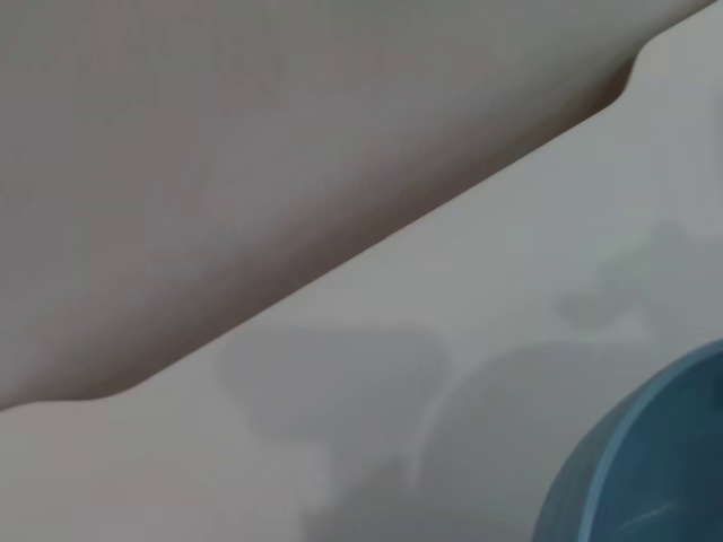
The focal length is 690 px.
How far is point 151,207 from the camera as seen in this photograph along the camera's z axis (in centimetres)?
28.2

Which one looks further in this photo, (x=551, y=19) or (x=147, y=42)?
(x=551, y=19)

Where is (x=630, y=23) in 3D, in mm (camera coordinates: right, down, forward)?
(162, -147, 407)

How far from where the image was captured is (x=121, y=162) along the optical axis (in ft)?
0.84

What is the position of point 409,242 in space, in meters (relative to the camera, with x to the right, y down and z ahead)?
(0.029, -0.017, 0.358)

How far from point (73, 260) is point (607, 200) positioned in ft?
0.86

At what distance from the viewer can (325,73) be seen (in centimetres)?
28.5

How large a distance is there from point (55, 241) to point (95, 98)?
64 millimetres

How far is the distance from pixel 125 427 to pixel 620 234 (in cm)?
26.0

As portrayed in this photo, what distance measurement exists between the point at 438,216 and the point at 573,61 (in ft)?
0.41

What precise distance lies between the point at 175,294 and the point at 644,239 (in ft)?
0.78

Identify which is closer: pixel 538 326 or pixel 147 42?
pixel 147 42

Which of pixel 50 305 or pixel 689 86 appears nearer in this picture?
pixel 50 305

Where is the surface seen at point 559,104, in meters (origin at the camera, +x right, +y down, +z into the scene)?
(0.126, -0.104, 0.424)

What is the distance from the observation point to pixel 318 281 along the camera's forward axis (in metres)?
0.35

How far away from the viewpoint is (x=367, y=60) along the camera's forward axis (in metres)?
0.29

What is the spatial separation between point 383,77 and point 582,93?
178 millimetres

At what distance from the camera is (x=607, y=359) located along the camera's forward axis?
1.054 feet

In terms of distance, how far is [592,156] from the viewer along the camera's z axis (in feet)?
1.25

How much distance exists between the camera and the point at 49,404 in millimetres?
321

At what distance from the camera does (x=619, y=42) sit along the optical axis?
1.359ft
